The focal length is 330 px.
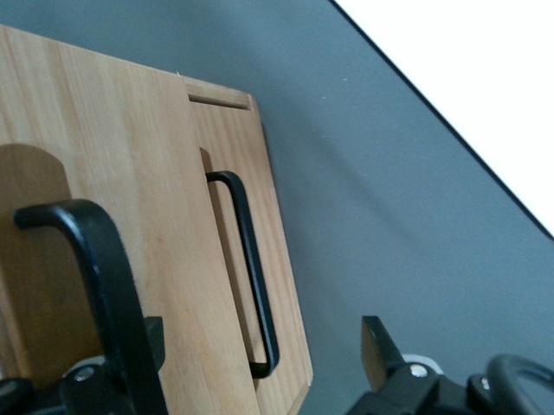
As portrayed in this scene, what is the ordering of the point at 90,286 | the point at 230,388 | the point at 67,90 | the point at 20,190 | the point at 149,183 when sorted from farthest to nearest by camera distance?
the point at 230,388, the point at 149,183, the point at 67,90, the point at 20,190, the point at 90,286

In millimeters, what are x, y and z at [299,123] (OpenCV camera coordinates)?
(19, -90, 356)

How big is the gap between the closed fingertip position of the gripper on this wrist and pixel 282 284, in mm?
210

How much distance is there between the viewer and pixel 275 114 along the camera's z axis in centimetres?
36.4

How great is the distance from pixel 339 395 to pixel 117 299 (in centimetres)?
37.9

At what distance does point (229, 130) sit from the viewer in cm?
30.7

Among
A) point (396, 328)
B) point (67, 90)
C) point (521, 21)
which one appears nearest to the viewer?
point (67, 90)

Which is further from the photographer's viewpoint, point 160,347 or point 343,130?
point 343,130

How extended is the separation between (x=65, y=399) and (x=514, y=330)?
0.36 metres

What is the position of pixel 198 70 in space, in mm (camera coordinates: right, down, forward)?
(-97, -162, 391)

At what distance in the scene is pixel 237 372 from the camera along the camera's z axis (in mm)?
225

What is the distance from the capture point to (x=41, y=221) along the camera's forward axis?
0.381ft

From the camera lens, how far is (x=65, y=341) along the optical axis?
0.421ft

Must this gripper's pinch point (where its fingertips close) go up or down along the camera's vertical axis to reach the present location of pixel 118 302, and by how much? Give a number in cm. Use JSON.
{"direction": "up", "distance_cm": 2.4}

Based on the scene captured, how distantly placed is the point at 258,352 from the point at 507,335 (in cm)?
23.6

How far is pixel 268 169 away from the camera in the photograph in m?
0.37

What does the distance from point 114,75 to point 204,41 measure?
241 millimetres

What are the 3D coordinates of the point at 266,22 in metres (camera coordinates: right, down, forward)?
(-0.016, -0.195, 0.348)

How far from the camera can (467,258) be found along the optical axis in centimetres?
31.4

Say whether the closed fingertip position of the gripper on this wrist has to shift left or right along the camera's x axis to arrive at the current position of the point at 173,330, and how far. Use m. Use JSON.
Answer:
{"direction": "left", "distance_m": 0.048}

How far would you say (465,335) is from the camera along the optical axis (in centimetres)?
32.9

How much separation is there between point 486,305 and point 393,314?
8.8 centimetres

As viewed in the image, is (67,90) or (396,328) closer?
(67,90)

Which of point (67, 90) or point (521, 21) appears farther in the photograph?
point (521, 21)

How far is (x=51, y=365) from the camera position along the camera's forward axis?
12.3 centimetres

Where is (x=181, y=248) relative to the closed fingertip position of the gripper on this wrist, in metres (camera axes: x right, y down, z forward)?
(-0.049, -0.029, 0.041)

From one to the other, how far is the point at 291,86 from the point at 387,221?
0.17m
